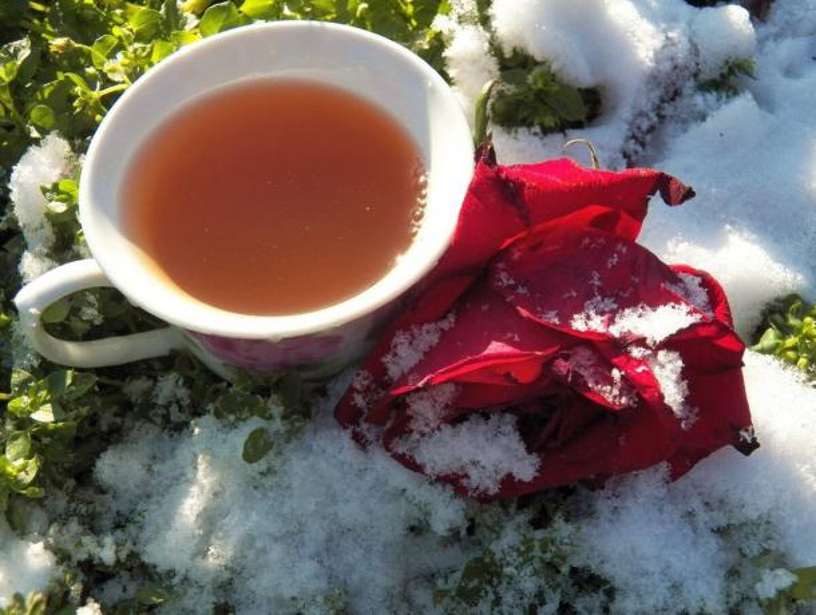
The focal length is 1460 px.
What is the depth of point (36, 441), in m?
0.335
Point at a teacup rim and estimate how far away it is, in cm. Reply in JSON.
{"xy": [250, 320], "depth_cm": 30.4}
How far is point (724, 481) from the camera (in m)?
0.320
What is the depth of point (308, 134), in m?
0.343
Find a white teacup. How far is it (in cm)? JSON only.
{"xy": [224, 326], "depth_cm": 29.8}
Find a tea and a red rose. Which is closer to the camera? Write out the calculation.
Tea: pixel (274, 197), depth ≈ 33.5 cm
Red rose: pixel (553, 345), depth ≈ 29.0 cm
Depths: 29.0 < 33.5
Closer: red rose
